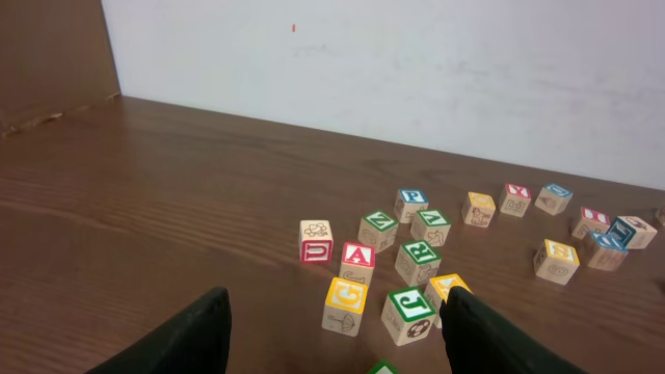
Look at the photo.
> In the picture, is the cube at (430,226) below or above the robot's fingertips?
above
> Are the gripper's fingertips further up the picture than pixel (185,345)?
yes
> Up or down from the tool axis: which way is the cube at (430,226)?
down
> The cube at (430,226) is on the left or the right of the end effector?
right
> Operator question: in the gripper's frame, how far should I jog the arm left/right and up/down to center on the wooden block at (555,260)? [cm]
right: 22.3 / down: 14.3
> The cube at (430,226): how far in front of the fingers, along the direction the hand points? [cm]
23.3
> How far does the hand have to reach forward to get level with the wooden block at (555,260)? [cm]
20.1
